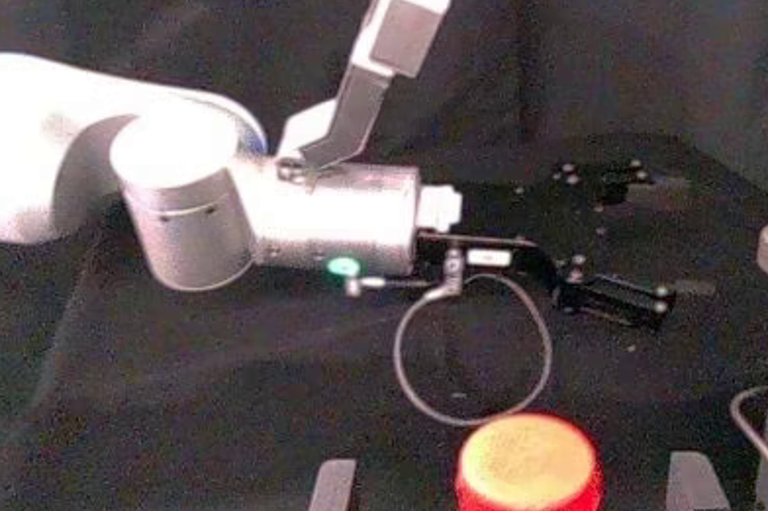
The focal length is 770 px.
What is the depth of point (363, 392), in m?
0.453
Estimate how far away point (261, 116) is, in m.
0.790
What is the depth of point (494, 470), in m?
0.160
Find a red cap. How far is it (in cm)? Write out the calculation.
Pixel: (529, 474)
Opposite edges: (459, 501), (598, 501)
Size in pixels = 598 - 459 = 139 px
True size ≈ 2.9 cm
Distance from the camera = focal length × true size / size in pixels = 770 × 2.9 / 139 = 16.1 cm
